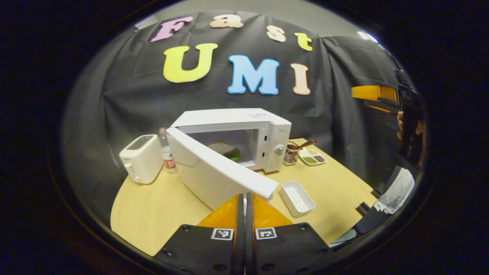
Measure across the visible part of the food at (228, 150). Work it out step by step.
True size ≈ 15.1 cm
Edge pixels: (212, 143), (239, 156)
Size in the image = √((239 − 212)² + (156 − 143)²) = 30 px
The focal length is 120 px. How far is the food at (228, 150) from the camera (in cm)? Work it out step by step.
Depth = focal length × true size / size in the image = 120 × 15.1 / 30 = 60.4 cm
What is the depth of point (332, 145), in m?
0.96
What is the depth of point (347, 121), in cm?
75.1
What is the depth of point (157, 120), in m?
0.60
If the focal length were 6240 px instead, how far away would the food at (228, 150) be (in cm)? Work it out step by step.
Depth = focal length × true size / size in the image = 6240 × 15.1 / 30 = 3140.8 cm
